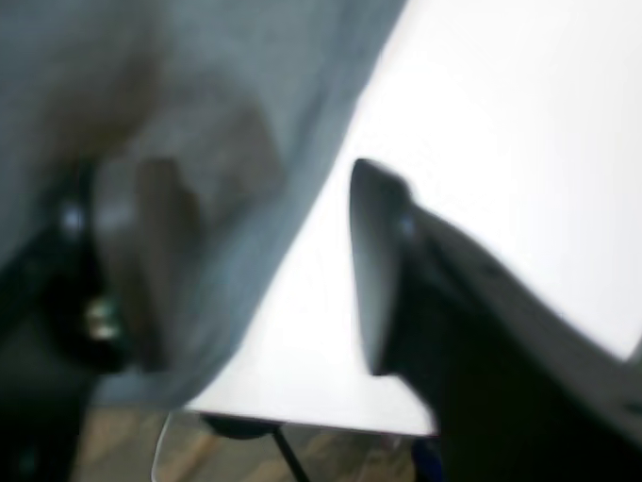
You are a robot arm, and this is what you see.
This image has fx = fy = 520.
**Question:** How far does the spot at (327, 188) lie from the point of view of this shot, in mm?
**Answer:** 141 mm

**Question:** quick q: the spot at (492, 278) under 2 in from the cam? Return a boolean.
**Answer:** false

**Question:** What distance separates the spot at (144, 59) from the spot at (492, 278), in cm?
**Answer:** 9 cm

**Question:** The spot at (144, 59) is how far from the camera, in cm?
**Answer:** 11 cm

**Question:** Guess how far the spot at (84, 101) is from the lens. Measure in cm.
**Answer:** 11 cm

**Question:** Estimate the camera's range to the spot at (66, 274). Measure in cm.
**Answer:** 8 cm

